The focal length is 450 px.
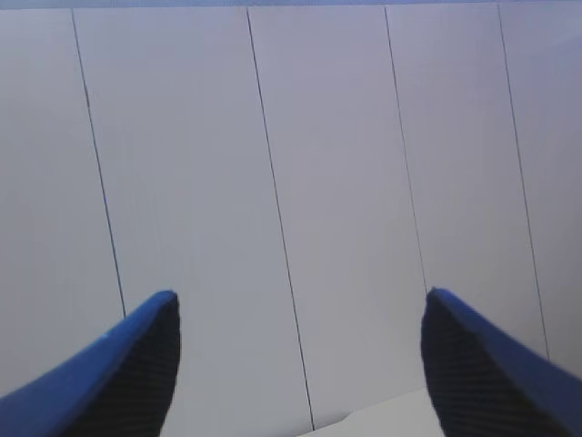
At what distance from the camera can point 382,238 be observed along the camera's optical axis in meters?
1.239

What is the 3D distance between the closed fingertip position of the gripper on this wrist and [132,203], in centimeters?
96.5

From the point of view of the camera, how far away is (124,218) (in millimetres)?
1009

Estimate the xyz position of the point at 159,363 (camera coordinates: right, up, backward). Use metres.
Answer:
(-0.031, -0.037, -0.105)

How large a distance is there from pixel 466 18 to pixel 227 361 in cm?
116.0

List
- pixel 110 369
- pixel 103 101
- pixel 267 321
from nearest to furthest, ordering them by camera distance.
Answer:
pixel 110 369 < pixel 103 101 < pixel 267 321

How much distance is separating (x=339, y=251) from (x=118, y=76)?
26.97 inches

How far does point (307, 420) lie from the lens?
1.168 m

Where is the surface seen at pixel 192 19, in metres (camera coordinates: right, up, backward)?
(-0.231, 0.430, -1.049)

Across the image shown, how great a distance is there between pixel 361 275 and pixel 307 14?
698 millimetres

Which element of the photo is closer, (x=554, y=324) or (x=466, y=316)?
(x=466, y=316)

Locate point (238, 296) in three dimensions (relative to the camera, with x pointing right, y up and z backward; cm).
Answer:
(-13.1, -22.7, -110.3)

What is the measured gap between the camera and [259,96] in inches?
43.79

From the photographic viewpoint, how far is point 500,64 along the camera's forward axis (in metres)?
1.362

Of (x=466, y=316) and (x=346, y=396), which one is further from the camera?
(x=346, y=396)

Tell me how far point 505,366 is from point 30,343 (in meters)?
1.086

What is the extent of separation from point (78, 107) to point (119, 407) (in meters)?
1.015

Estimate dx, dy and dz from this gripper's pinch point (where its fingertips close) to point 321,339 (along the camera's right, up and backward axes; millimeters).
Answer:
(76, -323, -1059)

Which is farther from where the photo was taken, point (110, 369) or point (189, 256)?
point (189, 256)

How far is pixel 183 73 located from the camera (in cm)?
104.5

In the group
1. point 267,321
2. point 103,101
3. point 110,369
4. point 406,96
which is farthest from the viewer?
point 406,96

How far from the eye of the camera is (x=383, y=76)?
1231 millimetres

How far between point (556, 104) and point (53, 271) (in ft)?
4.925

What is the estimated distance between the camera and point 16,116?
3.063ft

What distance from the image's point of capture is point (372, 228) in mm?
1228

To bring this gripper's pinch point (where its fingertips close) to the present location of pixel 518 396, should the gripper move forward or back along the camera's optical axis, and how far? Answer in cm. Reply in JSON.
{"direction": "back", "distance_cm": 4.9}

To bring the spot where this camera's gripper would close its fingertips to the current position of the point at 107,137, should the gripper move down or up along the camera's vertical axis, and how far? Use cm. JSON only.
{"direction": "up", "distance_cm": 17.8}
